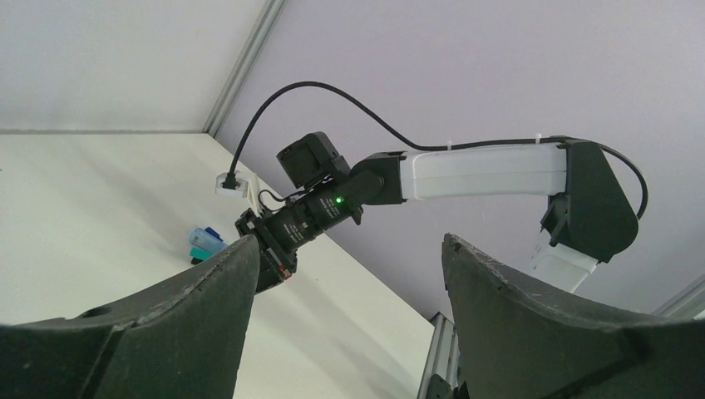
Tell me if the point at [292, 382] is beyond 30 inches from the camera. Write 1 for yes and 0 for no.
0
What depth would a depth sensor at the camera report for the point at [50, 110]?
21.8 inches.
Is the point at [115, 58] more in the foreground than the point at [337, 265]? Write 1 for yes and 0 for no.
1
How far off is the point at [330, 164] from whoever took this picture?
17.6 inches.
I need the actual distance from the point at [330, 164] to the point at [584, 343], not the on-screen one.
15.8 inches.
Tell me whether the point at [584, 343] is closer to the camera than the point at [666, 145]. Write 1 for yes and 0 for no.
1
